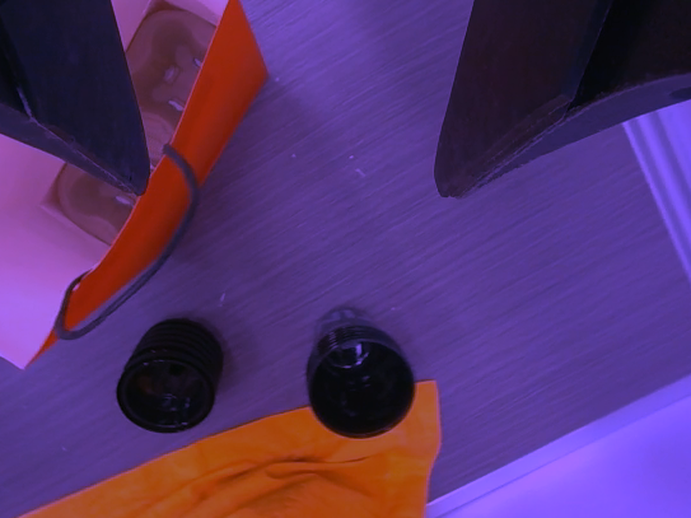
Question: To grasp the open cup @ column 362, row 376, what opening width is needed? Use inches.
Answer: 3.7 in.

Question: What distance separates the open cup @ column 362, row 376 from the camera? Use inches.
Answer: 18.5 in.

